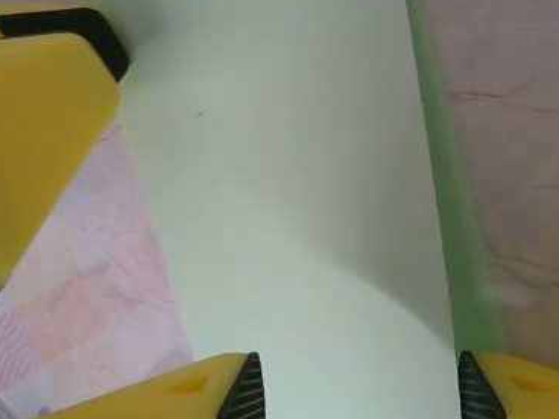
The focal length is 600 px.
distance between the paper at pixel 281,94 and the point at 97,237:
12 cm.
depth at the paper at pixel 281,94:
10 cm.
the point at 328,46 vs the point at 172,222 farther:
The point at 172,222.
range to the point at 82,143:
11 cm.
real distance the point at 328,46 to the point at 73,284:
19 cm.
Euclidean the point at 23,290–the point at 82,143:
24 cm.
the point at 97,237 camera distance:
20 cm.
